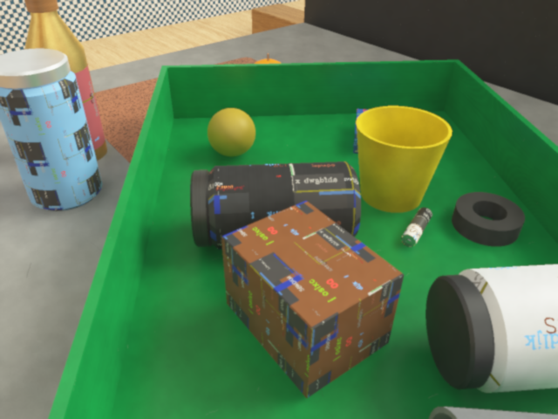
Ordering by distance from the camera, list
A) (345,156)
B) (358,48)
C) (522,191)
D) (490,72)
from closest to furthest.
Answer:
(522,191) < (345,156) < (490,72) < (358,48)

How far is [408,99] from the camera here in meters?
0.67

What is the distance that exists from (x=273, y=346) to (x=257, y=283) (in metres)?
0.05

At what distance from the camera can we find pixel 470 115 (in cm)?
60.8

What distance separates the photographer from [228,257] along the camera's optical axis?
345mm

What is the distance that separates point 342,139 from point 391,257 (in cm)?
22.7

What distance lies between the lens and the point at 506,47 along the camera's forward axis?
75.2 centimetres

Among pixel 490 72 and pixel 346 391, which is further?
pixel 490 72

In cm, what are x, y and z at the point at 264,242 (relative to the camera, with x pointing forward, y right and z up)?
(33.6, -1.0, -2.3)

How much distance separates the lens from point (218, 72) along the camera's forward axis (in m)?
0.62

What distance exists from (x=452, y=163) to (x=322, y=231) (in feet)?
0.95

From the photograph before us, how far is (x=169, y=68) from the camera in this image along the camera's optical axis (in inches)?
24.23

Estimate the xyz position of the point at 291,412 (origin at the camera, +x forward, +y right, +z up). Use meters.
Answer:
(0.309, 0.008, -0.132)

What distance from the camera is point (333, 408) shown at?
31.2 centimetres

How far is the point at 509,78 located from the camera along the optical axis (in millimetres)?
766

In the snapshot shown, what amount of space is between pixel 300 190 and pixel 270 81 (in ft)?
0.95

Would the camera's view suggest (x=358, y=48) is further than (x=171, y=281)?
Yes
